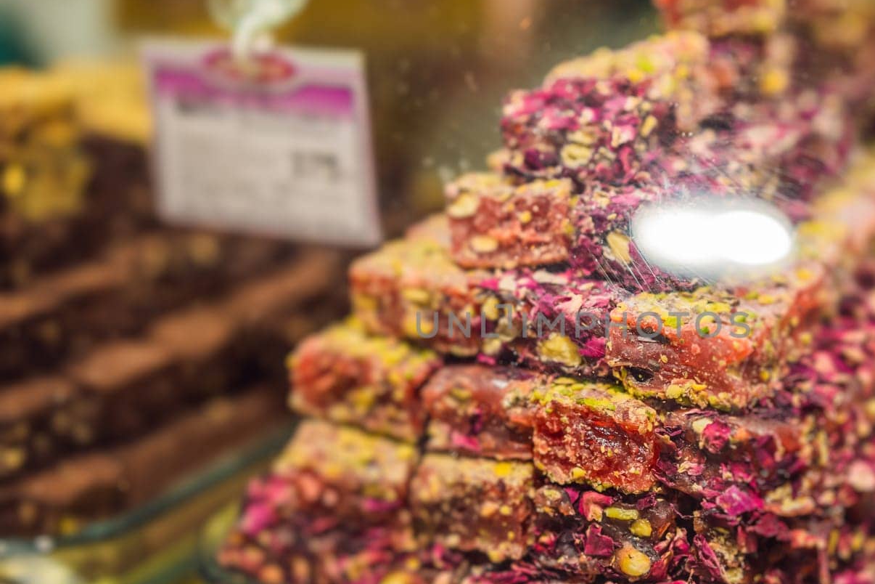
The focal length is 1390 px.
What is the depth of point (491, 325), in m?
0.364
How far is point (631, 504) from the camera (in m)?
0.337
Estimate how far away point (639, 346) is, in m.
0.334
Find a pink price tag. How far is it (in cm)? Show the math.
Pixel: (264, 141)
Edge pixels: (150, 90), (375, 195)
Apparent span = sqrt((375 - 150)^2 + (195 - 90)^2) = 248 px
Actual span: about 8.3 cm
Distance = focal length * actual span / apparent span = 1390 * 8.3 / 248 = 46.5 cm
